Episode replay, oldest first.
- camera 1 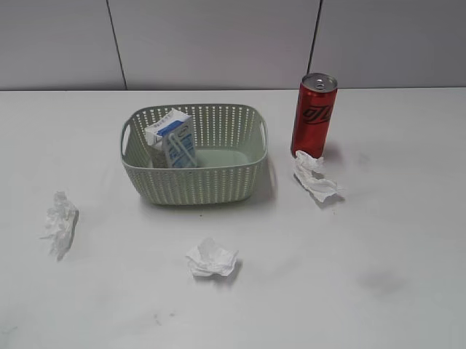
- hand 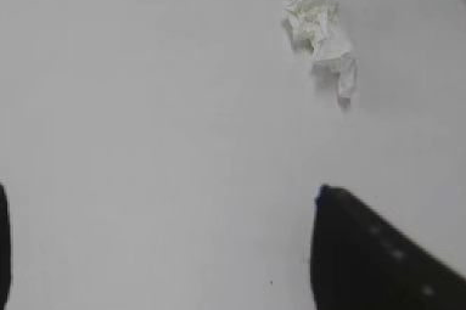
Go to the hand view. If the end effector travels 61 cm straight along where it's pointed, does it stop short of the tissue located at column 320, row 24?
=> No
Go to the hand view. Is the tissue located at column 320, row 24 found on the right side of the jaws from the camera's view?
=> Yes
